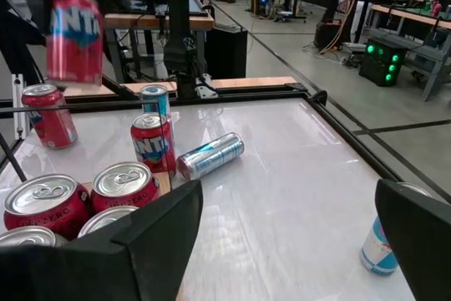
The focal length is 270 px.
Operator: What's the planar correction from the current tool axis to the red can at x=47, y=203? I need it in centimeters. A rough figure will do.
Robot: The gripper should go 20cm left and 7cm down.
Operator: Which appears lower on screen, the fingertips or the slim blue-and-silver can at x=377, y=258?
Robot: In the 2D image, the slim blue-and-silver can at x=377, y=258 appears lower than the fingertips.
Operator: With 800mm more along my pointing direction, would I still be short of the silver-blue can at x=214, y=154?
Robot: no
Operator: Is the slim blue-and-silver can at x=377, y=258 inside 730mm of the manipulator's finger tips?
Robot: yes
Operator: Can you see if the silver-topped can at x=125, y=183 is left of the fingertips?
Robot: yes
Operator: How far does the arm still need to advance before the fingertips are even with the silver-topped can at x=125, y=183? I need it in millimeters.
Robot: I'd say 144mm.
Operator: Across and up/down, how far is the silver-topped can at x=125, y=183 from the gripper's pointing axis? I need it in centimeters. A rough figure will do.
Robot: Shift 15cm left and 7cm down.
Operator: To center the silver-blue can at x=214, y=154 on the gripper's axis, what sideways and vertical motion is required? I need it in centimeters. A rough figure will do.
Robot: You'd move 11cm left and 13cm down.
